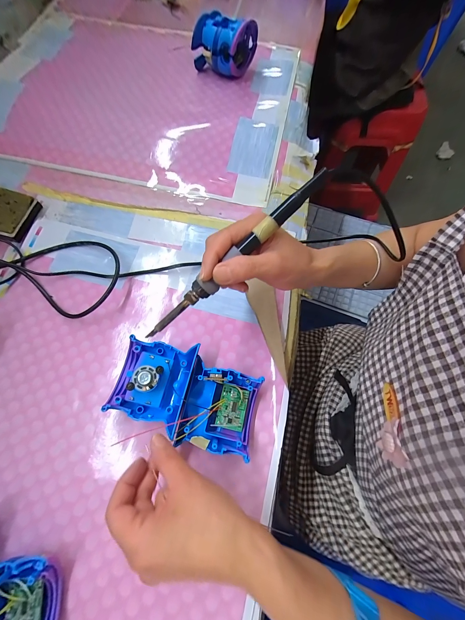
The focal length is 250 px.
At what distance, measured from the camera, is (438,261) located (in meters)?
0.234

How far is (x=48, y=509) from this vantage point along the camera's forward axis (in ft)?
0.837

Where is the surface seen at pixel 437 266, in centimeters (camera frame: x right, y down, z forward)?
(19.5, -4.1, 23.4)

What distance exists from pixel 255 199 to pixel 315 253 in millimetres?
183

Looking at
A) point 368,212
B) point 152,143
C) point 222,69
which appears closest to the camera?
point 152,143

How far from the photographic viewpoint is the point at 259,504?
0.261 m

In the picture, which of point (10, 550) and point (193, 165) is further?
point (193, 165)

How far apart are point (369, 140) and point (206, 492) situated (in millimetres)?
1143

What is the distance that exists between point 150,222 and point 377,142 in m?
0.972

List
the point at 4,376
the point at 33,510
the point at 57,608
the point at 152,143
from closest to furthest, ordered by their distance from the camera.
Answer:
the point at 57,608
the point at 33,510
the point at 4,376
the point at 152,143

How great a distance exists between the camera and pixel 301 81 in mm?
471

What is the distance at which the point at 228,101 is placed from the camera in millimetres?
436

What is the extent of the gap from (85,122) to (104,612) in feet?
2.095

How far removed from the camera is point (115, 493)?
7.91 inches

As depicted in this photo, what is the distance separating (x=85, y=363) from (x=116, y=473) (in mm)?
129

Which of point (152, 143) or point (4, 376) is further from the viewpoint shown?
point (152, 143)

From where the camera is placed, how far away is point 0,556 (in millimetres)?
240

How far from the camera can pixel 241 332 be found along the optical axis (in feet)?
1.046

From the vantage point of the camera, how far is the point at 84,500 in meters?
0.258

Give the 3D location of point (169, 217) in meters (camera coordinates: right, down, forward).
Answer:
(-0.095, -0.140, 0.374)

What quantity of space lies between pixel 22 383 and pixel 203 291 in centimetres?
25.8

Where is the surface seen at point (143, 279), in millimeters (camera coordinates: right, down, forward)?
(-123, -43, 341)

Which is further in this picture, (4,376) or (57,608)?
(4,376)
